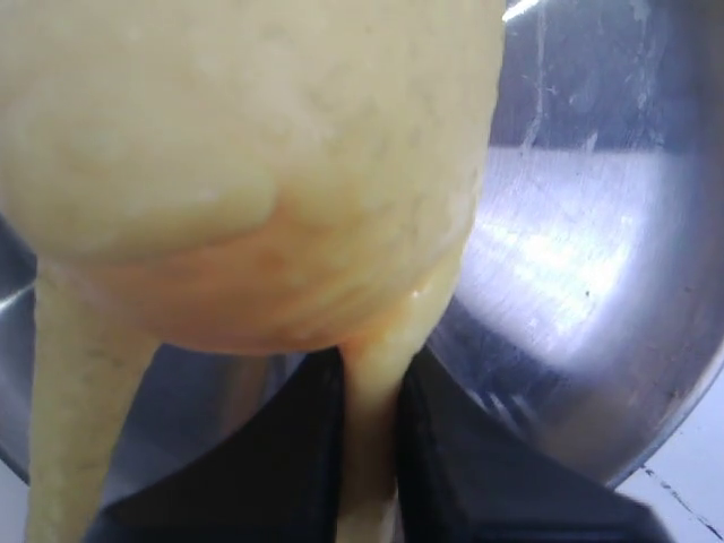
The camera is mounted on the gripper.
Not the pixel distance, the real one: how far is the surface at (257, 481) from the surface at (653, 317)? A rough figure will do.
13 cm
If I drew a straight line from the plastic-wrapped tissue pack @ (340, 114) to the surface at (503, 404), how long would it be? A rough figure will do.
no plastic-wrapped tissue pack in this image
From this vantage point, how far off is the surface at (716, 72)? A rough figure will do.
16 cm
